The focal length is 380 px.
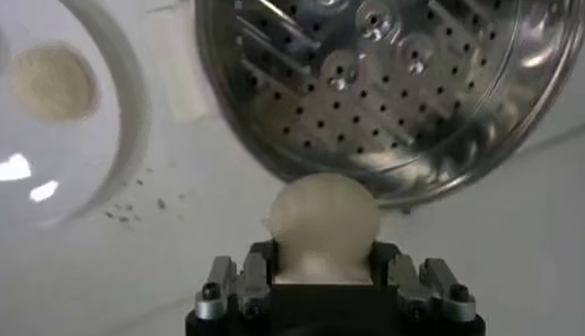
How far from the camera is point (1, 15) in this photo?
0.404 m

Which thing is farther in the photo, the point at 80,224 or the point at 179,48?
the point at 80,224

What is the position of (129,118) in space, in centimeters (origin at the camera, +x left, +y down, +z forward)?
(20.3, -6.2, 47.4)

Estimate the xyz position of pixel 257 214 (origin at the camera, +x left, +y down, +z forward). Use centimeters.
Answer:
(5.2, 6.9, 56.9)

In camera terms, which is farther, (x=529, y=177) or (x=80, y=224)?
(x=529, y=177)

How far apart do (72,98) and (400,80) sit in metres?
0.370

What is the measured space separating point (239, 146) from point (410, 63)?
0.261 m

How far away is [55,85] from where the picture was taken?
0.436 m

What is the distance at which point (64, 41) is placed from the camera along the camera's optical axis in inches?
16.52

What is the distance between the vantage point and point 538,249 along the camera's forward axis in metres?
0.643

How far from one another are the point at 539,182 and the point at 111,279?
703mm

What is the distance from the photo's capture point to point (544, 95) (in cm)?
30.9

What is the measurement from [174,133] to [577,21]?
43.6cm

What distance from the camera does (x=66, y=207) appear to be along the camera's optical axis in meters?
0.499

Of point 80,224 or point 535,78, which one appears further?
point 80,224

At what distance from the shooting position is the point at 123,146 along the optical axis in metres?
0.487

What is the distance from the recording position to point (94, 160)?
0.476 metres

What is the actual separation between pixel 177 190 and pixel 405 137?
0.319m

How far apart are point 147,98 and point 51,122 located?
0.116 metres

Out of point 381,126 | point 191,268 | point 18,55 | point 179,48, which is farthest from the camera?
point 191,268

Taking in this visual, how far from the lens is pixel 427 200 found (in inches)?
13.32

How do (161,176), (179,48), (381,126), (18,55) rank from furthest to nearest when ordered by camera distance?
(161,176)
(18,55)
(381,126)
(179,48)

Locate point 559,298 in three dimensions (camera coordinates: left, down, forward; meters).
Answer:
(-0.525, 0.257, 0.719)
